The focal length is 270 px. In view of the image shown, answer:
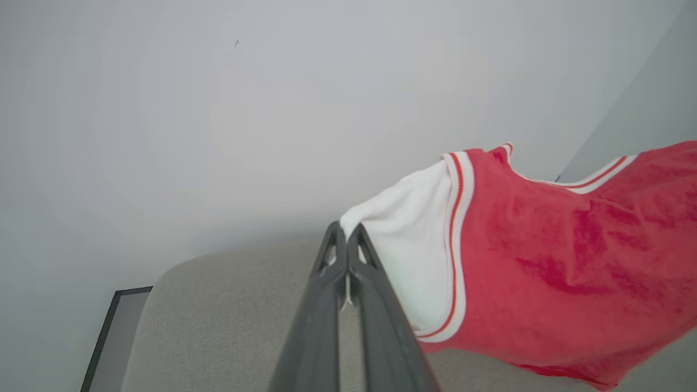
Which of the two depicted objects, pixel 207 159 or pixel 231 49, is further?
pixel 207 159

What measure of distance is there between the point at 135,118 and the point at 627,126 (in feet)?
3.24

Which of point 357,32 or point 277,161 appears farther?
point 277,161

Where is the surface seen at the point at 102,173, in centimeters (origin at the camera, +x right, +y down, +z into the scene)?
(-41.9, -2.4, 44.0)

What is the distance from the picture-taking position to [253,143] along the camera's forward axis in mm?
465

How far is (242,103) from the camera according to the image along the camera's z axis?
1.351ft

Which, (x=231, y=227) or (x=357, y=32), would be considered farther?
(x=231, y=227)

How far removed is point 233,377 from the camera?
14.68 inches

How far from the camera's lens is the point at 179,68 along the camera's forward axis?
0.36 meters

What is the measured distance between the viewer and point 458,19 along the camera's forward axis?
1.252 feet

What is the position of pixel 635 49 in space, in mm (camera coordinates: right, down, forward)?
(524, -253, 454)

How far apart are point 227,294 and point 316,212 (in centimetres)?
25.0

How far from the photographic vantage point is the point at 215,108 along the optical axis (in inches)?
16.11

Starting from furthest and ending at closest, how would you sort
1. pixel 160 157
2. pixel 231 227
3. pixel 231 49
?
pixel 231 227
pixel 160 157
pixel 231 49

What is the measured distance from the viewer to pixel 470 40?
40.5cm

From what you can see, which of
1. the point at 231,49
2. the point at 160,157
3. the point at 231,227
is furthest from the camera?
the point at 231,227

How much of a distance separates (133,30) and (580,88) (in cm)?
73.7

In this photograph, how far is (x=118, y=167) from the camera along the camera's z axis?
1.457 ft

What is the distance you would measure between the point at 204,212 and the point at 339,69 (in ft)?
1.30

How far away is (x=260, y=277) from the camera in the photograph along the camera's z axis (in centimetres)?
47.8

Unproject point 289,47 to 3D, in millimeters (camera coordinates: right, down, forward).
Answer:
(-81, -196, 369)

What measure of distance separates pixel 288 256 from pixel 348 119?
0.904ft

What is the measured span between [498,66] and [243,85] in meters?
0.41
